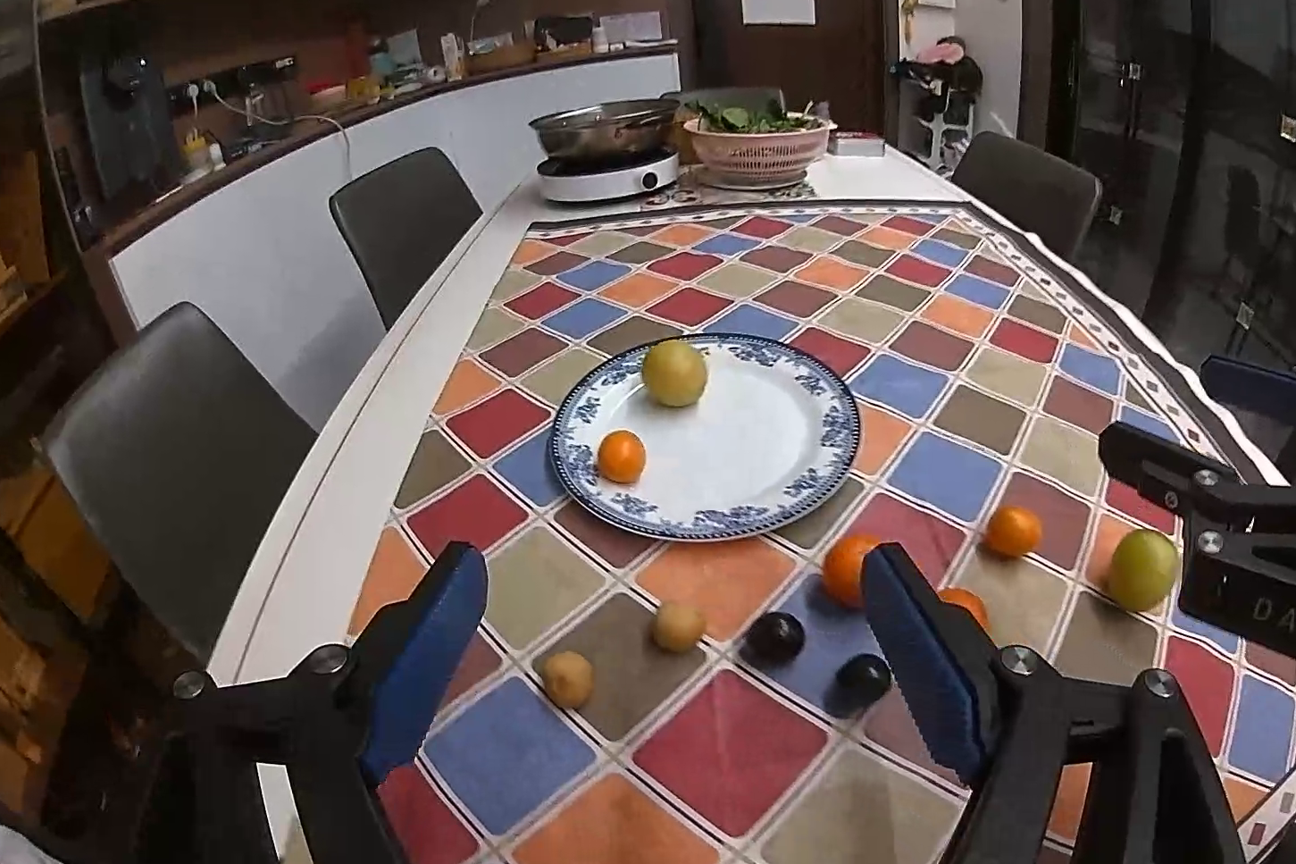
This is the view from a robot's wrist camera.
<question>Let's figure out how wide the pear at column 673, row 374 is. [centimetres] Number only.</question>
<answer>4.9</answer>
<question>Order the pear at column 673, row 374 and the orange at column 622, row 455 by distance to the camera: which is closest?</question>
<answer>orange</answer>
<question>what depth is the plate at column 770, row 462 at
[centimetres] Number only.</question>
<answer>35.8</answer>
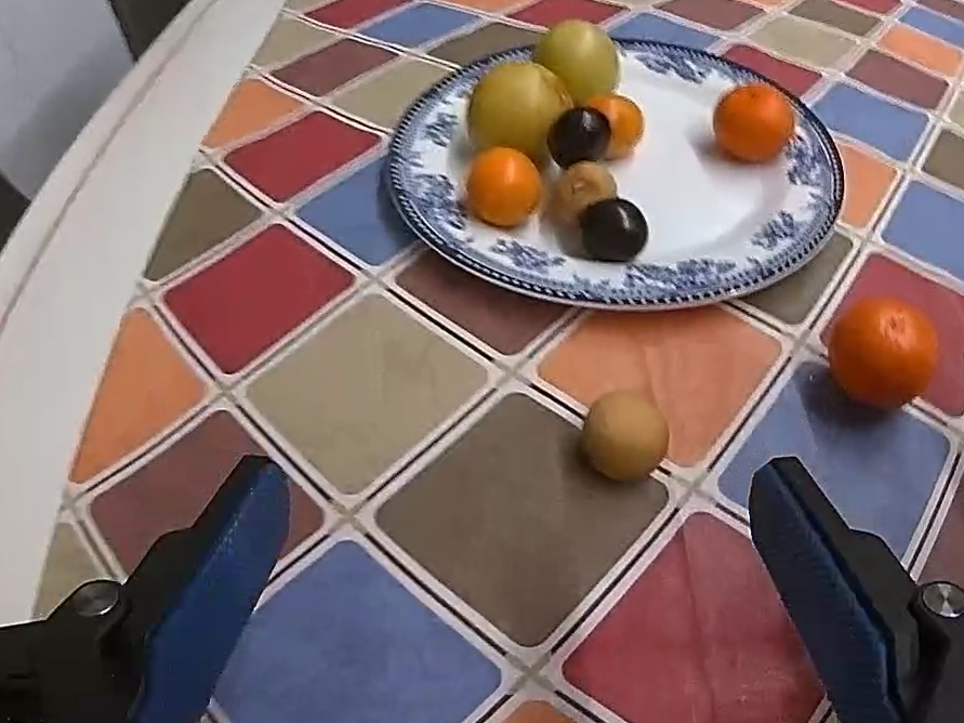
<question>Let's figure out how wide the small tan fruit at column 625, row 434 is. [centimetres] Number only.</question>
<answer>2.7</answer>
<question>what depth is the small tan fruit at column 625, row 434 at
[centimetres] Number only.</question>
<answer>18.7</answer>
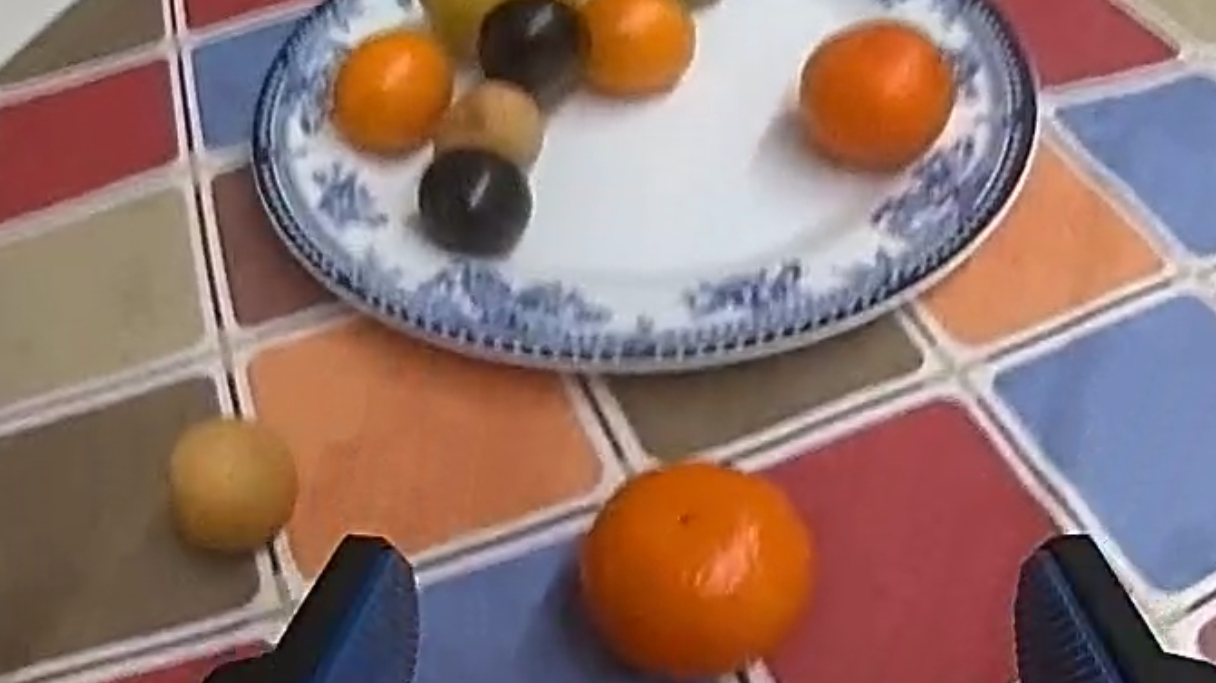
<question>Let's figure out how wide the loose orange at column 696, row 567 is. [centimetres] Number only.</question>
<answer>4.0</answer>
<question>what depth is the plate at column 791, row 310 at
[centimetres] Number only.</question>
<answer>24.1</answer>
